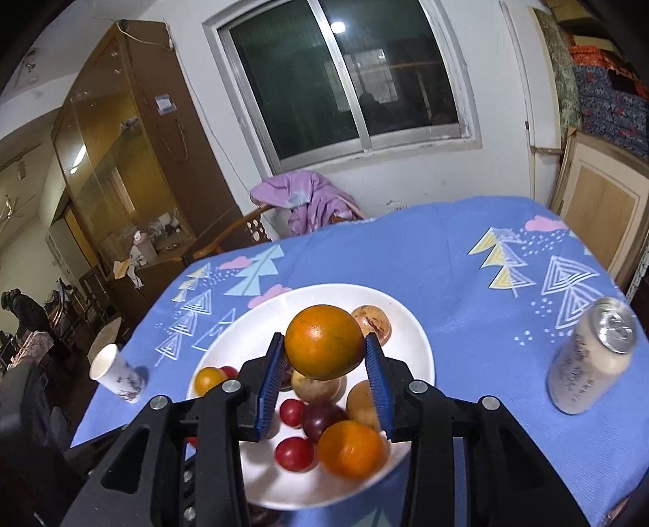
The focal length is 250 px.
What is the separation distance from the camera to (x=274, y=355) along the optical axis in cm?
10.1

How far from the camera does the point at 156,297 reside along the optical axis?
1.195 m

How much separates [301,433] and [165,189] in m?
1.164

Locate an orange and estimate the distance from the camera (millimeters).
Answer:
(323, 341), 103 millimeters

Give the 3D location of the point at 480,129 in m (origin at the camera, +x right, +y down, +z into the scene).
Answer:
(0.736, -0.700, 0.871)

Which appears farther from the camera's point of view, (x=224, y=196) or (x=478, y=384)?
(x=224, y=196)

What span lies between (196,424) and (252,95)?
152.9 centimetres

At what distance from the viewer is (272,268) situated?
0.447m

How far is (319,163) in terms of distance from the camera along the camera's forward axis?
1277 millimetres

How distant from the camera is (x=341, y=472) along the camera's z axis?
12.4 centimetres

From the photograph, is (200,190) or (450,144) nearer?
(450,144)

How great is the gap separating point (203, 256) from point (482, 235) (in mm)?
982

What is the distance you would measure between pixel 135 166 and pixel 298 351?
1.526m

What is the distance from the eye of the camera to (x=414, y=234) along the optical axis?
1.286 ft

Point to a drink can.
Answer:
[590, 360]

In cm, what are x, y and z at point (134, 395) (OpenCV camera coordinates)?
(-30.4, 18.9, 27.6)

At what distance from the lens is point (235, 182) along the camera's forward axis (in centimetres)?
131.7

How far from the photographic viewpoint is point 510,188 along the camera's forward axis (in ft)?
3.224

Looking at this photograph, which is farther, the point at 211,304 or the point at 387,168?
the point at 387,168
